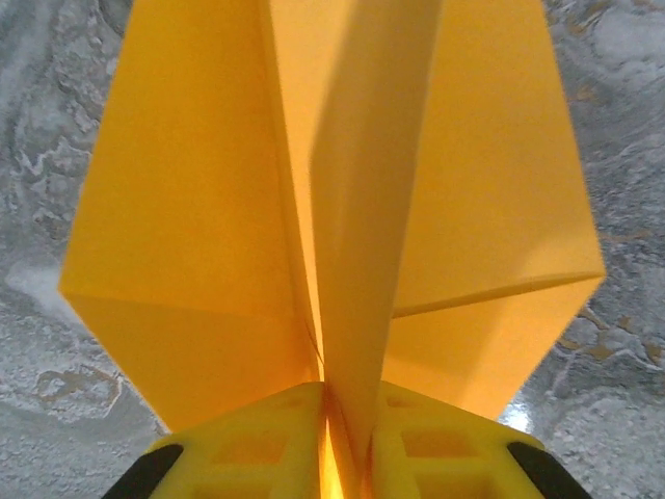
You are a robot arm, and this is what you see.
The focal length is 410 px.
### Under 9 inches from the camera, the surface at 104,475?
Yes

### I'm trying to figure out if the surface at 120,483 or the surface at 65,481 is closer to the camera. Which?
The surface at 120,483

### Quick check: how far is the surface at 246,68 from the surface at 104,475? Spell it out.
Five inches

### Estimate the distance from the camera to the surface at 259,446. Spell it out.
Three inches

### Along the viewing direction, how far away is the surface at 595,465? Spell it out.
Five inches

